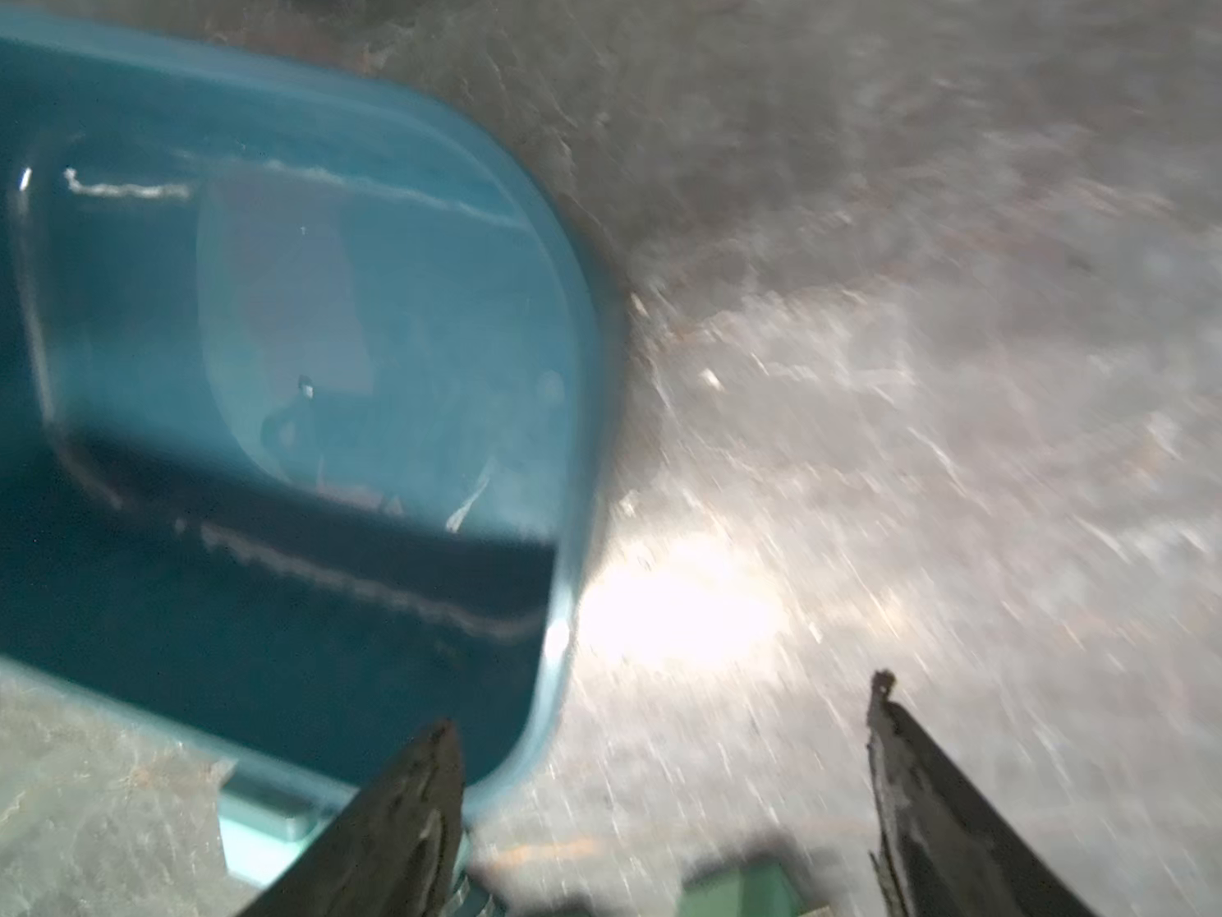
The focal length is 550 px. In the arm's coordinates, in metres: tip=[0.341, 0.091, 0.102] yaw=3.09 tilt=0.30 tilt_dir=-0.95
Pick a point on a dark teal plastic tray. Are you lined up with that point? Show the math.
Dark teal plastic tray: at (251, 341)
Spot straight below the gripper: (715, 556)
Error right in the picture ≈ -0.167 m
Error up in the picture ≈ 0.062 m
Picture right, in the arm's axes = (cos(yaw), sin(yaw)) = (cos(3.09), sin(3.09)) = (-0.999, 0.052)
Picture up, in the arm's axes = (-sin(yaw), cos(yaw)) = (-0.052, -0.999)
Move = error right × picture right + error up × picture up = -0.167 × (-0.999, 0.052) + 0.062 × (-0.052, -0.999) = (0.164, -0.071) m
Target = tip + move = (0.341, 0.091) + (0.164, -0.071) = (0.505, 0.020) m
Length of the move = √(0.164² + (-0.071)²) = 0.179 m
Lined up (within 0.02 m)? 0.179 ≥ 0.02, so no
